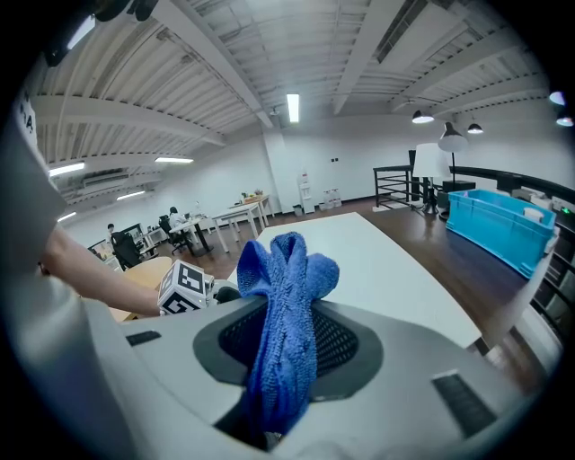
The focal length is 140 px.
Question: What's the spatial distance between the point at (285, 261) and the point at (390, 292), in m? Number only.
Answer: 0.29

Question: What's the spatial distance between the point at (219, 204) and the point at (208, 145), in m? Number only.
Answer: 2.08

Question: What's the spatial distance between the point at (238, 109) and the point at (331, 208), in m? Number only.
Answer: 3.62

Question: Give me the range from the camera to the point at (219, 204). (in m) Number only.
Answer: 4.38

Question: Has the point at (285, 261) got more than 0.07m of space between it and the camera?
Answer: Yes.

Question: Need the closer of the point at (208, 145) and the point at (238, 109) to the camera.
Answer: point at (238, 109)

Question: Work out how far the point at (331, 208) is from the camera's viewpoint. (in m) Number only.
Answer: 3.87

